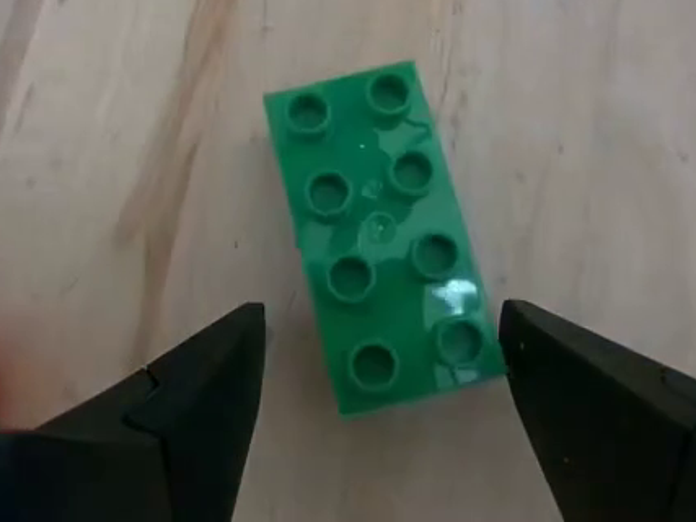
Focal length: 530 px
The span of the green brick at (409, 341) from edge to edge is 3.0 centimeters.
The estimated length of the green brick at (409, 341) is 6.2 centimeters.
